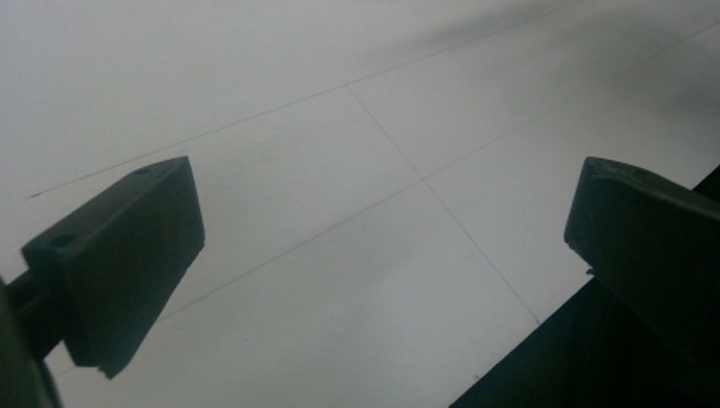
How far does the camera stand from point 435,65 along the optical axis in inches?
11.70

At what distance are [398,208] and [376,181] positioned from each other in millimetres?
23

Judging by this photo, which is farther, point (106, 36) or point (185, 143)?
point (106, 36)

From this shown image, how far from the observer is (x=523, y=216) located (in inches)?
9.43

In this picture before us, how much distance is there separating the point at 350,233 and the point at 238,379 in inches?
3.63

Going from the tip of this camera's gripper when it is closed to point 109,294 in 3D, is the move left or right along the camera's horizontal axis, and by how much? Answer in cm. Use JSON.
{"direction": "left", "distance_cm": 4.6}

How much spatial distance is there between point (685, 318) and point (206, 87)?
0.858 feet

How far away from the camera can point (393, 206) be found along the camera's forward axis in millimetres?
226

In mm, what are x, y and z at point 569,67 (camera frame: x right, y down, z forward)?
(187, -123, 328)

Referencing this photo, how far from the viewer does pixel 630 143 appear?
29.3 centimetres

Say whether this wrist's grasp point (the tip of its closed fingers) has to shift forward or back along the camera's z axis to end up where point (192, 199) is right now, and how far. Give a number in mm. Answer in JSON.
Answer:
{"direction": "back", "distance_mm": 26}

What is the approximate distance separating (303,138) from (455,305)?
138 mm

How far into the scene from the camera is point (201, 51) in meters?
0.261

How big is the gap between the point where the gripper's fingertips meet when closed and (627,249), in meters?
0.061

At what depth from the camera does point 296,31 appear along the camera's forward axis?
0.946ft

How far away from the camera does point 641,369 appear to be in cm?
20.0

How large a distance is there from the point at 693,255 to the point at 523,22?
35.5cm

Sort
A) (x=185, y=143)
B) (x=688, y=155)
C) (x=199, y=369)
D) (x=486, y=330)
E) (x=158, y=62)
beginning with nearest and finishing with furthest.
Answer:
(x=199, y=369), (x=486, y=330), (x=185, y=143), (x=158, y=62), (x=688, y=155)

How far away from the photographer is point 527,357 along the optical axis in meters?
0.195

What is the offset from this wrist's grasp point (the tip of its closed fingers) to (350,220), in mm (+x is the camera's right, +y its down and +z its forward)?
(-10, 14, 109)

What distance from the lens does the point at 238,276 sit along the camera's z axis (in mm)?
189

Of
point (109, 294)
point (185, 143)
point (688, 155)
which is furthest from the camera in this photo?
point (688, 155)

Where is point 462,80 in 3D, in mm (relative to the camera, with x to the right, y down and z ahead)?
(82, -99, 294)

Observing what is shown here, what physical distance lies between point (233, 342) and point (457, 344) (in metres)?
0.113

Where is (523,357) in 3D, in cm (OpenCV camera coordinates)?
(8.7, 8.1, 19.4)

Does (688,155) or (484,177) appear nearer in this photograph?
(484,177)
